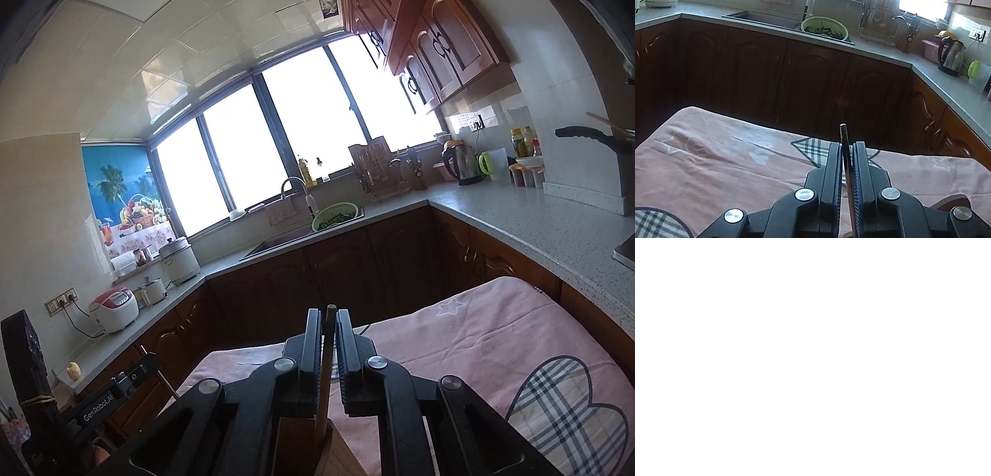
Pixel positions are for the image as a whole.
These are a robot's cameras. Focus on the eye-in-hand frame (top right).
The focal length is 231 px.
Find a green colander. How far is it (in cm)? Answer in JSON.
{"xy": [825, 29], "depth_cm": 151.7}
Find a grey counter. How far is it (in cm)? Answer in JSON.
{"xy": [881, 51], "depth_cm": 139.7}
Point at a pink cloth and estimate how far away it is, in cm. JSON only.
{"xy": [705, 171], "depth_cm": 29.6}
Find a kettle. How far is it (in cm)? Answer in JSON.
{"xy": [952, 54], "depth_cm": 137.3}
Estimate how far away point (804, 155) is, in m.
0.417
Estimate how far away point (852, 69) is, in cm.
129.4
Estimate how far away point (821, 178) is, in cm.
9.0
